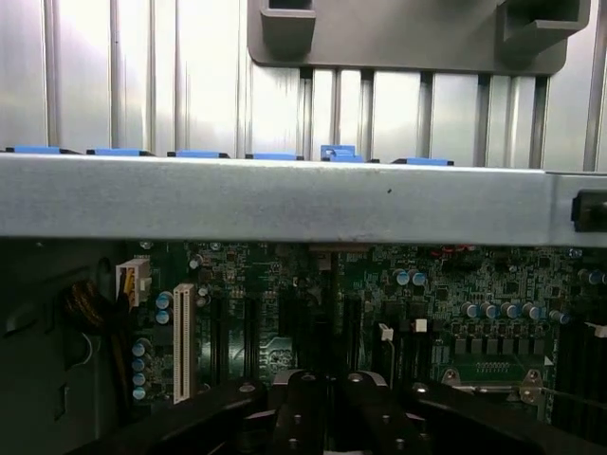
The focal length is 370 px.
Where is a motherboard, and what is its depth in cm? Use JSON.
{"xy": [467, 317], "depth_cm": 24.2}
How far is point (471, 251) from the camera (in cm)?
23.8
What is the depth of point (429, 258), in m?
0.238
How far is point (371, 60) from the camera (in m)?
0.239
